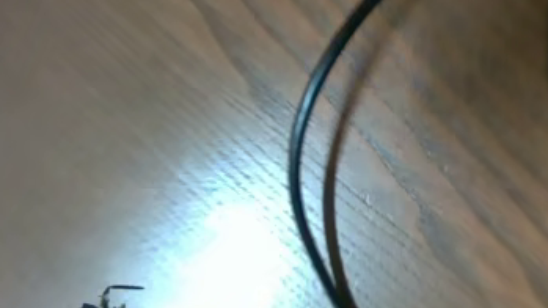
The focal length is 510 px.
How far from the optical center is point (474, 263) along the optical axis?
183 millimetres

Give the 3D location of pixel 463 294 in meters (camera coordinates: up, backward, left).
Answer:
(-0.054, -0.186, -0.073)

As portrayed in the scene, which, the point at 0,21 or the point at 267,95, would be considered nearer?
the point at 267,95

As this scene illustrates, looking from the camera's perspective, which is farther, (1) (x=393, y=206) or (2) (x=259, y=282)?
(2) (x=259, y=282)

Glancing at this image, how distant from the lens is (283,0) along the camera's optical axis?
7.52 inches

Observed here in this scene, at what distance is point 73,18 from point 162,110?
0.053 metres

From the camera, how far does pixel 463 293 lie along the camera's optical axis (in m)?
0.186

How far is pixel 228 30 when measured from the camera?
200 millimetres

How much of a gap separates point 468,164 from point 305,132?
62mm

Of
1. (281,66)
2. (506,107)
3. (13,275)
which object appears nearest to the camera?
(506,107)

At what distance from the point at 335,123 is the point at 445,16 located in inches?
2.17

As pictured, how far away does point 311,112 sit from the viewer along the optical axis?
0.638 ft

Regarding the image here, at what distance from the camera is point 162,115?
8.51 inches

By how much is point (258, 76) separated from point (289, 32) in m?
0.021

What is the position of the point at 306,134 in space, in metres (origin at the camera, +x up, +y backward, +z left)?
(0.007, -0.197, -0.013)

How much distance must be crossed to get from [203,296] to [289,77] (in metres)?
0.102

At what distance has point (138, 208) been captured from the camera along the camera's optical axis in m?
0.228

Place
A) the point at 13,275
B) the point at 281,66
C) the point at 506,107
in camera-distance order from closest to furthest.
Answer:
the point at 506,107 < the point at 281,66 < the point at 13,275

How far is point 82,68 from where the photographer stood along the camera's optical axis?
0.737 ft

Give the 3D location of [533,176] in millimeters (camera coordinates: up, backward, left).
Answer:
(-8, -171, -93)

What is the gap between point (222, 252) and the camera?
21.8 centimetres

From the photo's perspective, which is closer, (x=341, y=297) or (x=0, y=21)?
(x=341, y=297)

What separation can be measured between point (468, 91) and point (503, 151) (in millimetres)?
25
